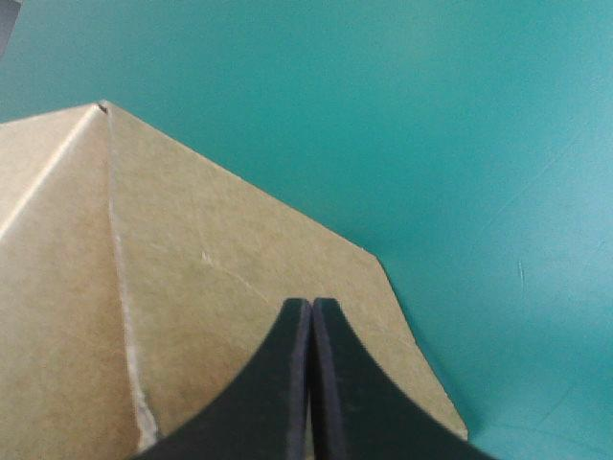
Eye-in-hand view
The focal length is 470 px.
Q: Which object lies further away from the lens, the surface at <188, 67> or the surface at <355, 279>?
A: surface at <188, 67>
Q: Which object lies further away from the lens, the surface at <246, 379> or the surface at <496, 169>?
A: surface at <496, 169>
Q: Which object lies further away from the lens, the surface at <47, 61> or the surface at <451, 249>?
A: surface at <47, 61>
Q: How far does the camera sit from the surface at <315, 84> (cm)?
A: 32.9
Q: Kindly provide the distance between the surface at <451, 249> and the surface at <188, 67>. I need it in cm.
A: 28.5
